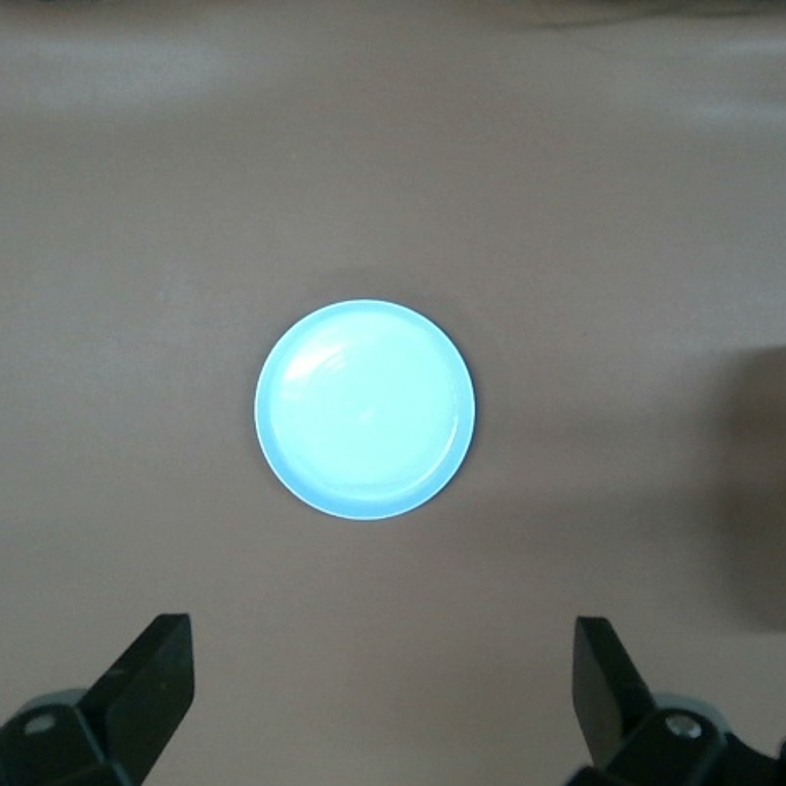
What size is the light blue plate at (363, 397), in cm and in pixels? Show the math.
Physical size ≈ 18.7 cm
Edges: (288, 487), (442, 332)
Apparent size = √((442 − 288)² + (487 − 332)²) = 218 px
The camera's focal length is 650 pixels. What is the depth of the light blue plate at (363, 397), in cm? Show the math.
Depth = focal length × physical size ÷ apparent size = 650 × 18.7 ÷ 218 = 55.8 cm
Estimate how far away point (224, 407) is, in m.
0.564
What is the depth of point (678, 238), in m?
0.567
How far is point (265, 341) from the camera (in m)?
0.563
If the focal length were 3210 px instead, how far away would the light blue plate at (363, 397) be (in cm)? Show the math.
Depth = focal length × physical size ÷ apparent size = 3210 × 18.7 ÷ 218 = 275.4 cm
